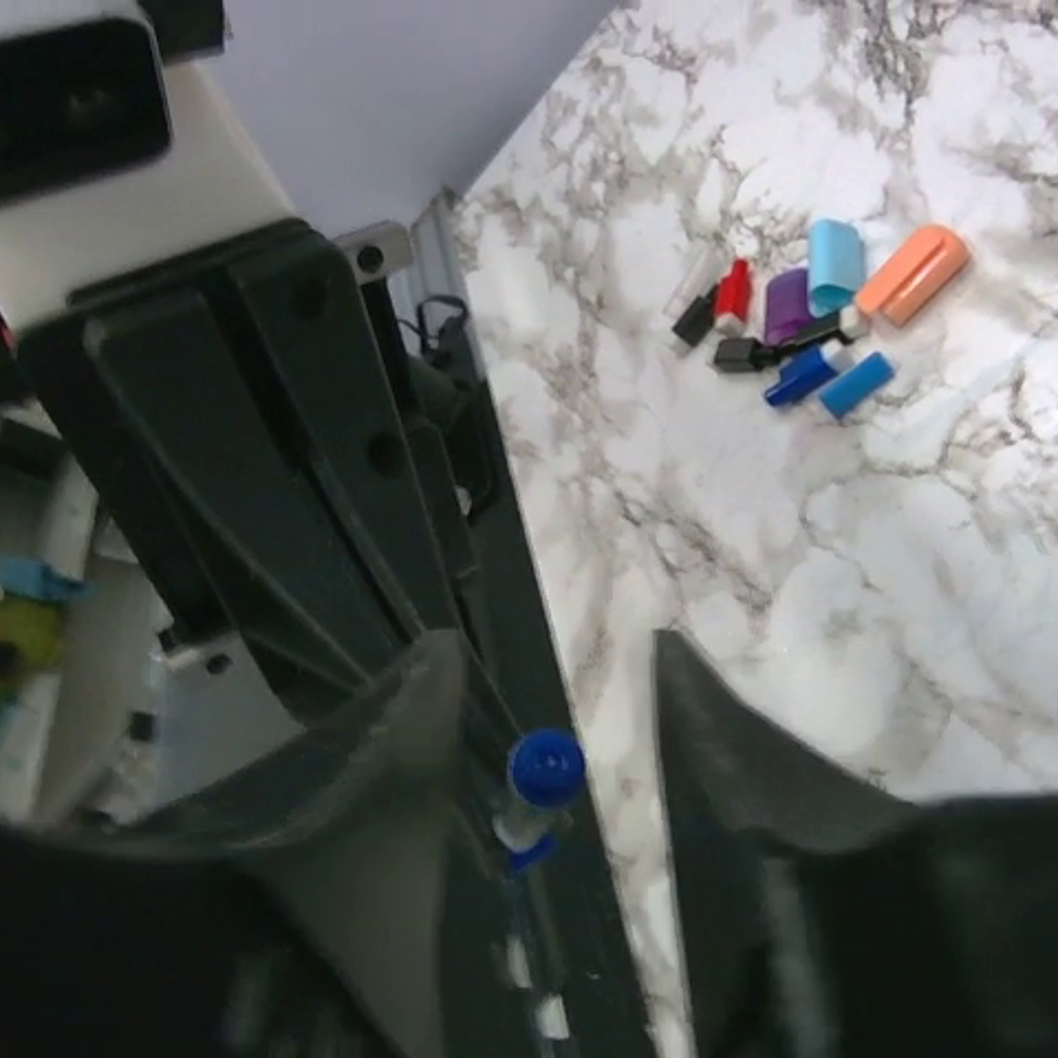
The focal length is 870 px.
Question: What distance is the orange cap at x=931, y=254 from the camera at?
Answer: 34.1 centimetres.

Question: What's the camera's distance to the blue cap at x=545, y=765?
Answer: 10.9 centimetres.

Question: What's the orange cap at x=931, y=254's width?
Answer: 2.3 centimetres.

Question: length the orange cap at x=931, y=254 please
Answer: 4.4 centimetres.

